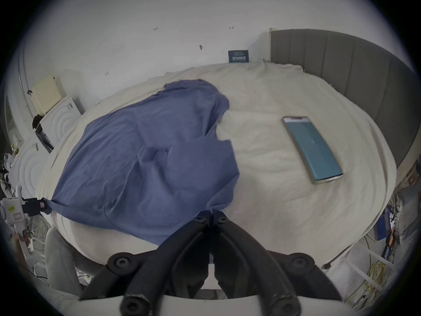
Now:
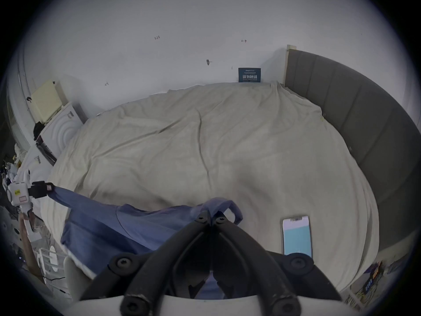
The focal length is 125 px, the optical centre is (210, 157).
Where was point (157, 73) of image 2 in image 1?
[155, 59]
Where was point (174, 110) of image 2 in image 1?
[173, 78]
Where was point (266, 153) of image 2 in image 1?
[256, 85]
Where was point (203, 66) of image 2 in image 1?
[196, 51]
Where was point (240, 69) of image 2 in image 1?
[229, 52]
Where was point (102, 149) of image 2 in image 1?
[104, 113]
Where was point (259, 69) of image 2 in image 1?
[247, 51]
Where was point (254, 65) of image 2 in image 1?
[242, 47]
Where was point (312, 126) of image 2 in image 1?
[294, 75]
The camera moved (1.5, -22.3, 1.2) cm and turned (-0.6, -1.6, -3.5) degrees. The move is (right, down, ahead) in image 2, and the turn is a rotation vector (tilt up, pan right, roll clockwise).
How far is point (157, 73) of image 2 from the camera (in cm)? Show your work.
Same point in image 1: (155, 59)
Lens distortion: too large to triangulate
Depth by eye ≈ 79.2 cm
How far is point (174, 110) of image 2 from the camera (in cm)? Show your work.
Same point in image 1: (173, 78)
Lens distortion: too large to triangulate
Depth by eye ≈ 58.1 cm
